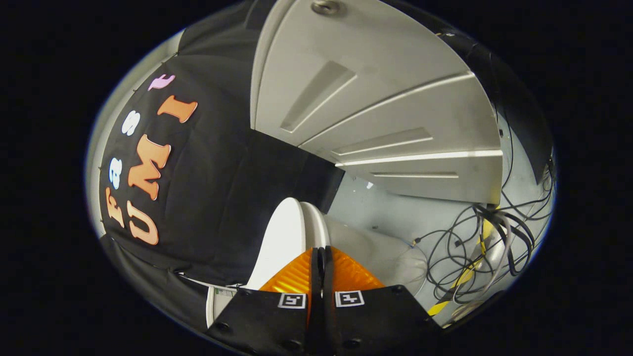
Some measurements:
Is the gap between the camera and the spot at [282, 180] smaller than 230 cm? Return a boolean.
True
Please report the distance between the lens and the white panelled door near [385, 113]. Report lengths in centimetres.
About 14.6 cm
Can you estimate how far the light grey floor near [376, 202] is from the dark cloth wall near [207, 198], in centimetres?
About 101.0 cm
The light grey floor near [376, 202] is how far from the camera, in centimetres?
About 63.6 cm
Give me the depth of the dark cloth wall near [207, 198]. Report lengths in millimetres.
About 885 mm
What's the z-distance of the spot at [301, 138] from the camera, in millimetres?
About 345 mm
